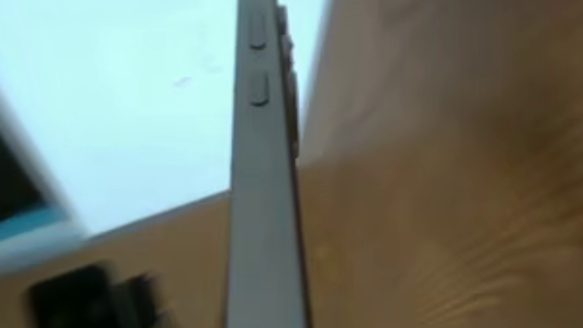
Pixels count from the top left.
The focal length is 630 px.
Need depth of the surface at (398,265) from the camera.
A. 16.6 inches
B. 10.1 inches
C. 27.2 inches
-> C.
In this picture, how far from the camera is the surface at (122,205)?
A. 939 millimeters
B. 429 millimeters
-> A.
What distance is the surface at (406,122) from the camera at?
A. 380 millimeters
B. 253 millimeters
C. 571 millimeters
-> C.
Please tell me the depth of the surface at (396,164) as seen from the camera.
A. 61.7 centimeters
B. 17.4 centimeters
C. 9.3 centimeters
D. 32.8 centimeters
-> A.
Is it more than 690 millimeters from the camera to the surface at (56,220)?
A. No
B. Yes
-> B.
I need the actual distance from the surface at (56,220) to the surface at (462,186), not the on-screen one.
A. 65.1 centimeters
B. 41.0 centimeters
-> A.
